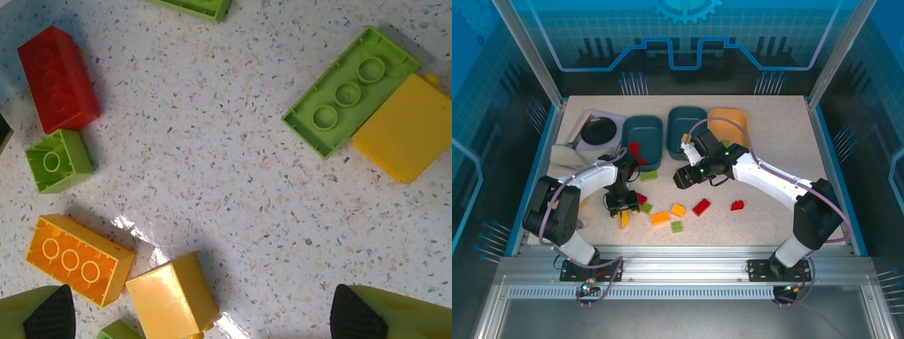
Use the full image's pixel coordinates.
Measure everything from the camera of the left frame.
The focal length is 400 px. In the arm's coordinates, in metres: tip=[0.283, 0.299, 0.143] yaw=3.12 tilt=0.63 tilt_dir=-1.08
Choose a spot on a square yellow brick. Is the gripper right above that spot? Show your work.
Square yellow brick: pixel (172, 301)
Going straight down, the gripper lands at: (282, 239)
Offset right in the image ≈ -0.052 m
Offset up in the image ≈ -0.030 m
Image right, in the arm's axes = (cos(yaw), sin(yaw)) = (cos(3.12), sin(3.12)) = (-1.000, 0.022)
Image up, in the arm's axes = (-sin(yaw), cos(yaw)) = (-0.022, -1.000)
Move = offset right * image right + offset up * image up = -0.052 * (-1.000, 0.022) + (-0.030) * (-0.022, -1.000) = (0.053, 0.029) m
Goal = tip + move = (0.283, 0.299) + (0.053, 0.029) = (0.336, 0.328) m
Length of the move = sqrt(0.053^2 + 0.029^2) = 0.060 m
Lined up (within 0.02 m)? 0.060 >= 0.02, so no
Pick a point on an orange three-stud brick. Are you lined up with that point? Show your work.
Orange three-stud brick: pixel (80, 258)
Going straight down, the gripper lands at: (282, 239)
Offset right in the image ≈ -0.118 m
Offset up in the image ≈ -0.014 m
Image right, in the arm's axes = (cos(yaw), sin(yaw)) = (cos(3.12), sin(3.12)) = (-1.000, 0.022)
Image up, in the arm's axes = (-sin(yaw), cos(yaw)) = (-0.022, -1.000)
Move = offset right * image right + offset up * image up = -0.118 * (-1.000, 0.022) + (-0.014) * (-0.022, -1.000) = (0.118, 0.011) m
Goal = tip + move = (0.283, 0.299) + (0.118, 0.011) = (0.401, 0.310) m
Length of the move = sqrt(0.118^2 + 0.011^2) = 0.119 m
Lined up (within 0.02 m)? 0.119 >= 0.02, so no
